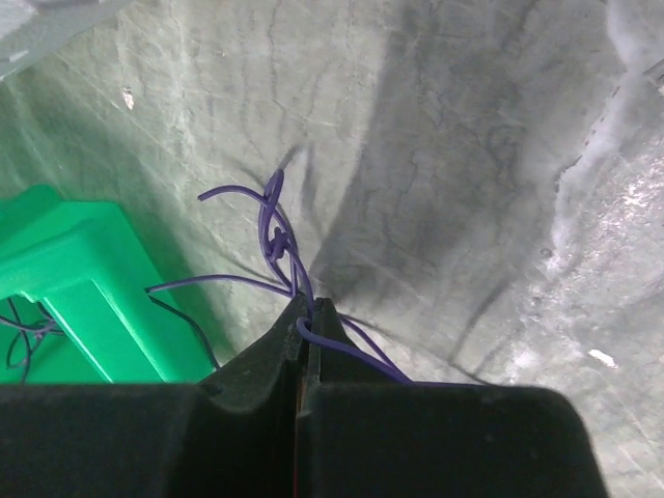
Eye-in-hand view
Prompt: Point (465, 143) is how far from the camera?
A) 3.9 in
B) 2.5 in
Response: A

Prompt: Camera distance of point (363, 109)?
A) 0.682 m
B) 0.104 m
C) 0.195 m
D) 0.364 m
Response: B

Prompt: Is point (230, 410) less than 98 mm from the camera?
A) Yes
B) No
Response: A

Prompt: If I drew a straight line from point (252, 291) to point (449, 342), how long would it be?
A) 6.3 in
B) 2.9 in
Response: B

